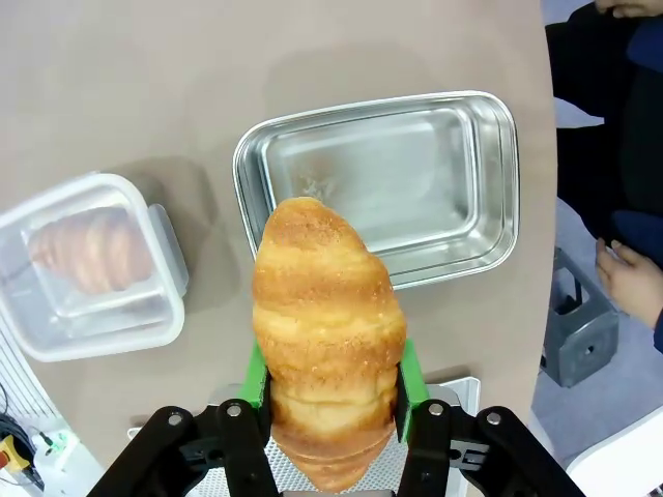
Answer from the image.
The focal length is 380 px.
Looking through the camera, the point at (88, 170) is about 26.0 cm away.
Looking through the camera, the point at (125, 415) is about 36.6 cm away.
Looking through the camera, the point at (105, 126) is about 24.9 cm away.
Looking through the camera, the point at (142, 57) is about 23.1 cm away.
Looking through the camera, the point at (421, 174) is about 28.2 cm away.
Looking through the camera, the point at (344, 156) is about 27.3 cm away.
